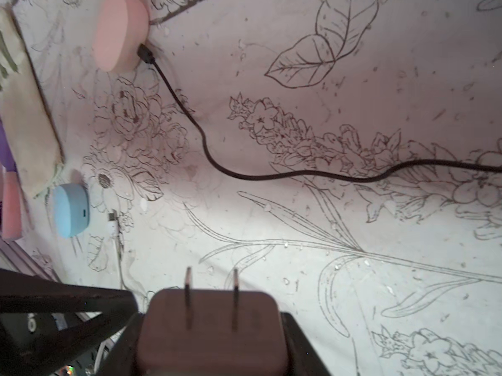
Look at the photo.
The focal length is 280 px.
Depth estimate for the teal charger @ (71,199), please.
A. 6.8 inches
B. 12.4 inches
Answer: B
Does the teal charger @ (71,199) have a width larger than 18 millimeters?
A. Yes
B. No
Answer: A
